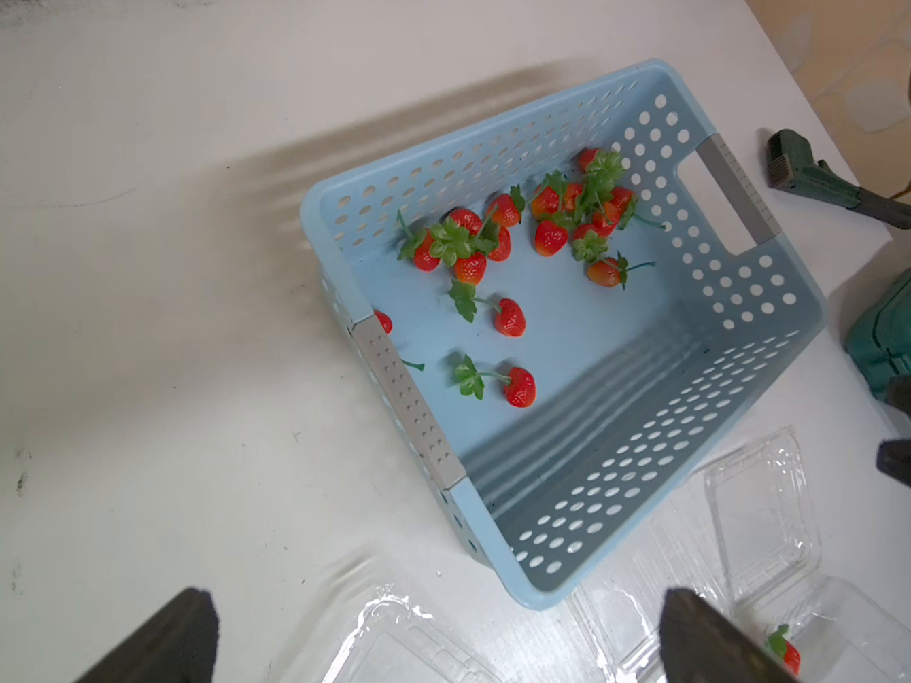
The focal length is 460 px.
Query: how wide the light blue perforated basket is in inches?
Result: It's about 8.3 inches across.
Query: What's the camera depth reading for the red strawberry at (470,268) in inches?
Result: Looks like 12.0 inches.
